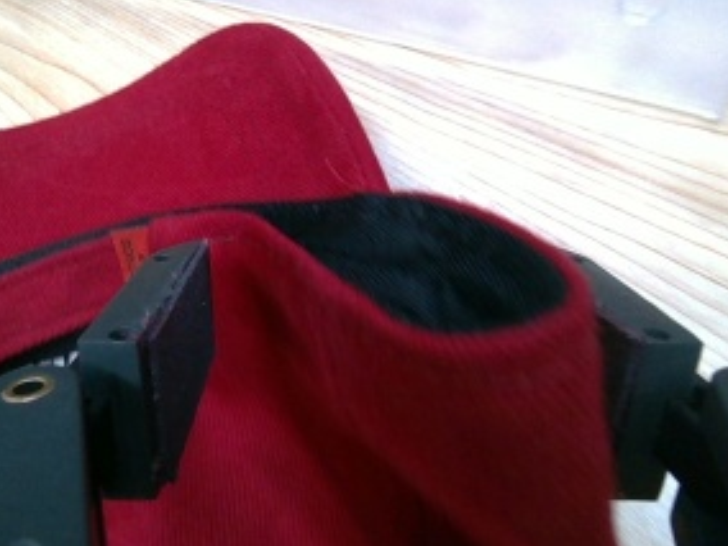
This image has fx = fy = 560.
Question: Identify whichever of the spot at pixel x=226, y=439 and the spot at pixel x=280, y=88 lies farther from the camera.
Answer: spot at pixel x=280, y=88

Question: For this image, determine the depth of the spot at pixel x=14, y=175. Measure in m. Leave out the unit.
Answer: 0.175

Question: Could you check if the spot at pixel x=83, y=198 is closer to the camera than 0.4 m?
Answer: yes

Question: Identify whichever of the spot at pixel x=14, y=198 and the spot at pixel x=39, y=8 lies farther from the camera.
Answer: spot at pixel x=39, y=8

Question: What distance is the spot at pixel x=490, y=124 from the camera at, in m? Leave out the unit.
Answer: 0.171

